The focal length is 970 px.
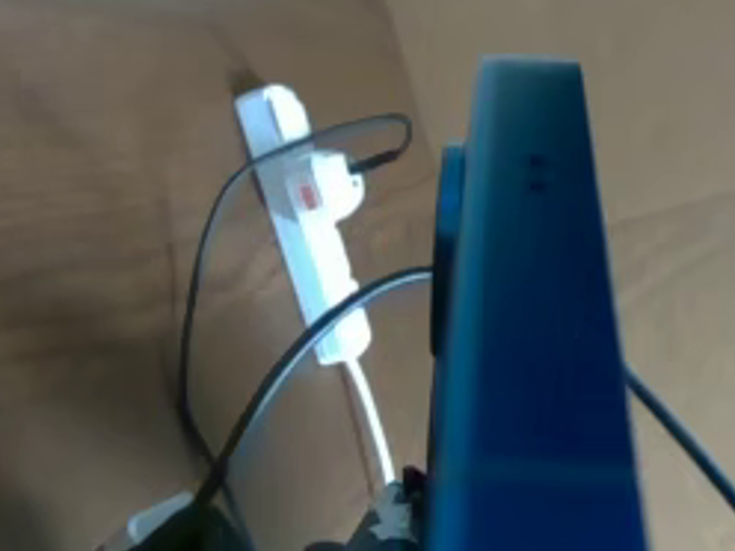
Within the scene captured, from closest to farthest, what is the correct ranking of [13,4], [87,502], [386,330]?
[87,502], [13,4], [386,330]

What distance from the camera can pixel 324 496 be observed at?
677mm

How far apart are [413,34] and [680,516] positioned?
0.609m

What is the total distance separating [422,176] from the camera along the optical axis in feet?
3.447

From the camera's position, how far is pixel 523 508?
0.069m

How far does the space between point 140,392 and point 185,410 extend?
3.6 centimetres

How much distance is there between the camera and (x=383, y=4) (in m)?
1.086

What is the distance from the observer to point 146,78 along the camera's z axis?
61.1 cm

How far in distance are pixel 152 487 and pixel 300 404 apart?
0.572 feet

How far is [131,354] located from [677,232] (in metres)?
0.661

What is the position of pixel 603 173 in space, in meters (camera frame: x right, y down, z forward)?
(0.258, -0.111, 1.022)

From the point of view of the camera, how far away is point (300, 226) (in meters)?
0.700

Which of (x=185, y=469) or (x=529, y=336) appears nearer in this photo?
(x=529, y=336)

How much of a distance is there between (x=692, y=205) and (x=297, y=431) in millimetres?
540

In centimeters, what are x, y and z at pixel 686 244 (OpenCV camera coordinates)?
(34.3, -3.3, 100.2)

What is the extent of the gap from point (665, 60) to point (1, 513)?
0.790 metres

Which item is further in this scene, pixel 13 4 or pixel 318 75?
pixel 318 75

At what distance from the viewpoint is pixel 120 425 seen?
0.507 m

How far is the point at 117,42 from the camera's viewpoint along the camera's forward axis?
59.1cm

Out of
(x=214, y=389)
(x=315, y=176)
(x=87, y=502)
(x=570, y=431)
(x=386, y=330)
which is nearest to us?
(x=570, y=431)

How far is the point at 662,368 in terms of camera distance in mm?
1034

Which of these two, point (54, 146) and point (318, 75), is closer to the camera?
point (54, 146)

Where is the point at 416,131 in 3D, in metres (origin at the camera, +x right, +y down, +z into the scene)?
(0.057, -0.161, 1.069)
